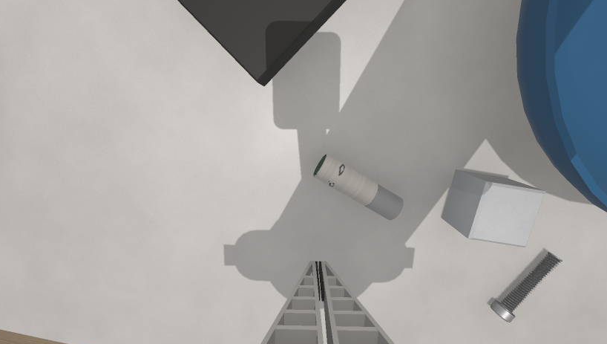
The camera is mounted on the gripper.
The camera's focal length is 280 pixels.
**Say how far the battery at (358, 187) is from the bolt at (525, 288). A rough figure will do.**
I'd say 123 mm.

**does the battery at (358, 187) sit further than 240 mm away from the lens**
No.

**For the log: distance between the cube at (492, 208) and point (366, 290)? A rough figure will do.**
I'd say 88 mm.

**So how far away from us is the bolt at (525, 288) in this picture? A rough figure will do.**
It's roughly 169 mm from the lens.

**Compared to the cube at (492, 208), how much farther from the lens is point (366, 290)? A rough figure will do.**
Close to 43 mm.

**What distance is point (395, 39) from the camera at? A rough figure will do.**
About 145 mm from the camera.

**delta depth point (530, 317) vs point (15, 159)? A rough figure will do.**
My estimate is 24 mm.

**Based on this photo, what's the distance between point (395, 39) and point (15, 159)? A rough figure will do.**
About 219 mm, straight-line.

